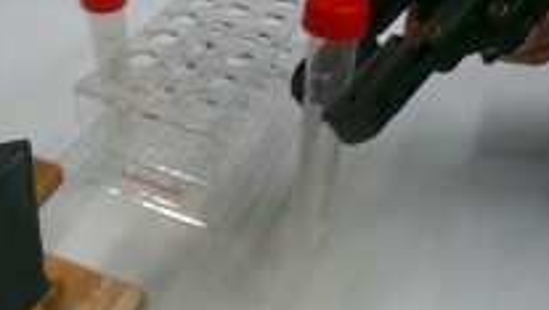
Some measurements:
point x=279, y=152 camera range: 37.2 cm
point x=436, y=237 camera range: 33.1 cm
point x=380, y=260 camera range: 31.6 cm
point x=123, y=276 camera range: 29.5 cm
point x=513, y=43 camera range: 20.1 cm
